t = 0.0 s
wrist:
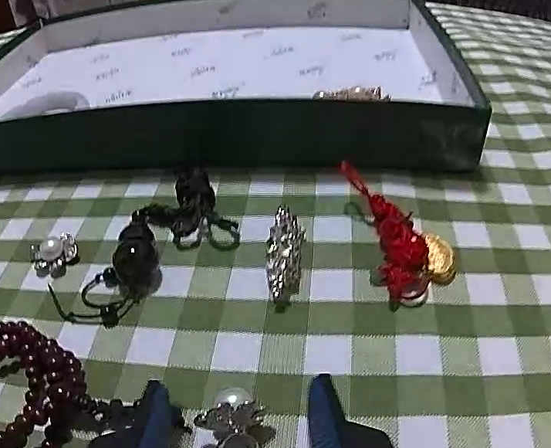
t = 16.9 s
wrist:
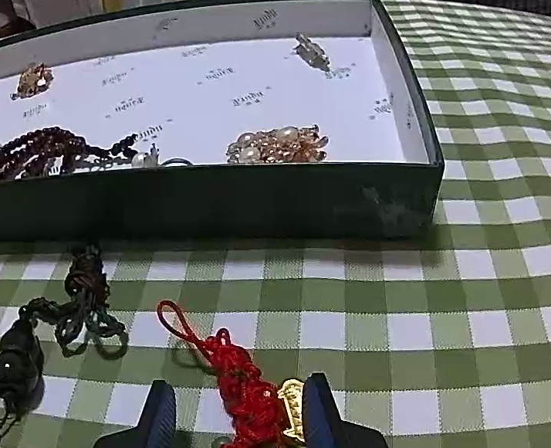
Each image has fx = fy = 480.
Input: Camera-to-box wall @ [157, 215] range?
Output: about 0.172 metres
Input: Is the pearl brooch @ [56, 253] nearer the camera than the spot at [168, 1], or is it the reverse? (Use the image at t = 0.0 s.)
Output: the pearl brooch @ [56, 253]
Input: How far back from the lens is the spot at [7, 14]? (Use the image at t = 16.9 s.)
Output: about 2.036 metres
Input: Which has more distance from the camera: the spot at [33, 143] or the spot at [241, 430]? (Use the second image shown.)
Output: the spot at [33, 143]
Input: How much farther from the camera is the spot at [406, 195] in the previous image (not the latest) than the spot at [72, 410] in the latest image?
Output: 0.067 metres
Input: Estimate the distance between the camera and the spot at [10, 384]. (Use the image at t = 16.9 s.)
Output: about 0.126 metres
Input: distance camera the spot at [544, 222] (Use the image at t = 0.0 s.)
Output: about 0.184 metres
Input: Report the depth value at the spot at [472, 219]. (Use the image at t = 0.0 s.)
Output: about 0.187 metres
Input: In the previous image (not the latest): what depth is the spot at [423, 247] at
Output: about 0.163 metres
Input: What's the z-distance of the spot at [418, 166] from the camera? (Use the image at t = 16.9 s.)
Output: about 0.149 metres
